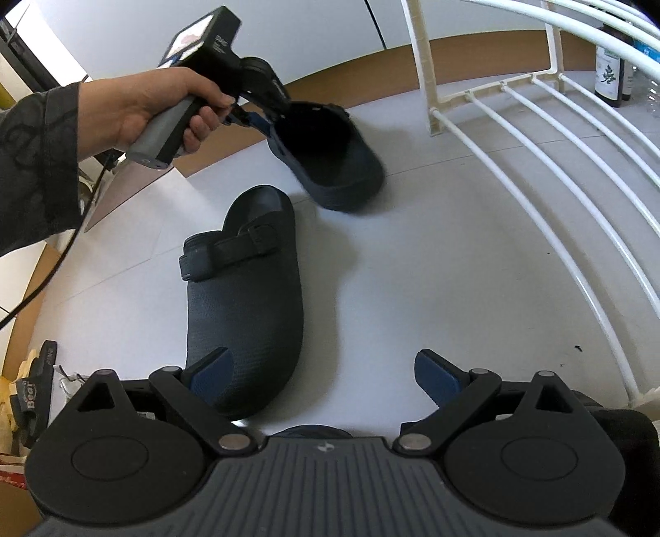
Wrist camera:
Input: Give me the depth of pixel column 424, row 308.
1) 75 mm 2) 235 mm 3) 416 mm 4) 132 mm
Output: 2) 235 mm
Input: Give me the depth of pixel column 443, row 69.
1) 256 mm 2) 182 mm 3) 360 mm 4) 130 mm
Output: 3) 360 mm
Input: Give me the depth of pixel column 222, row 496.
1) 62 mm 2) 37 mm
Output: 2) 37 mm
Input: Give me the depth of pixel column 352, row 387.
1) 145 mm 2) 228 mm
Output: 2) 228 mm
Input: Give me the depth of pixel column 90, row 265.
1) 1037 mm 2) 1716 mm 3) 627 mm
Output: 3) 627 mm
